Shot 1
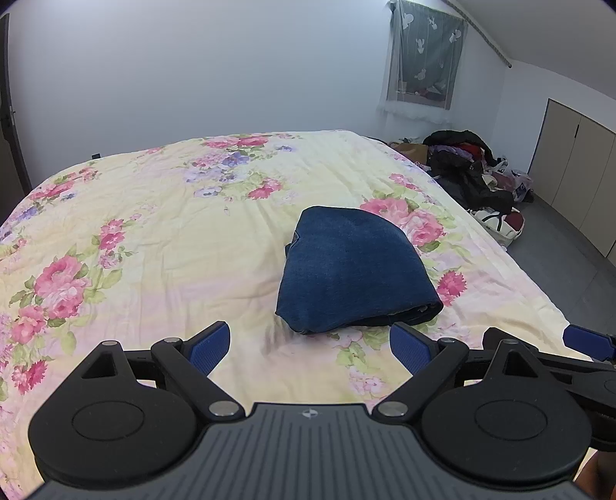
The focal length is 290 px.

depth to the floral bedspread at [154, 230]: 63.1 centimeters.
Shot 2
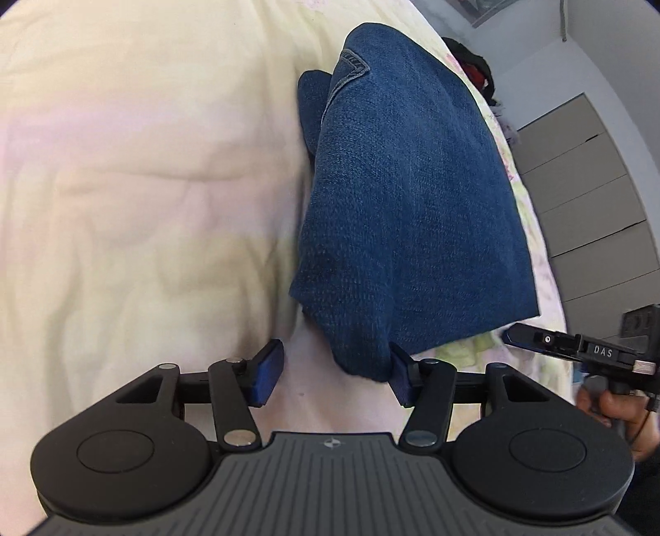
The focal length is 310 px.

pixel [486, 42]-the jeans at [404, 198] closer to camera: The jeans at [404, 198].
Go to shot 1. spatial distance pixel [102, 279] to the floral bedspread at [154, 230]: 18.5 centimeters.
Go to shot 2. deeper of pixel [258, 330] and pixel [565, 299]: Pixel [565, 299].
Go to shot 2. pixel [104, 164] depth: 13.6 centimeters.
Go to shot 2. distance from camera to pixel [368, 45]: 21.3 centimeters.
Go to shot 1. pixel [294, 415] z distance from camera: 5.9 centimeters.
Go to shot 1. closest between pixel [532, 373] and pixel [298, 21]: Pixel [532, 373].
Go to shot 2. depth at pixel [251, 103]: 20.6 centimeters.
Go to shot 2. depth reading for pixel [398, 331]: 16.6 centimeters.
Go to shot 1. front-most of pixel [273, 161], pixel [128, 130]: Pixel [273, 161].
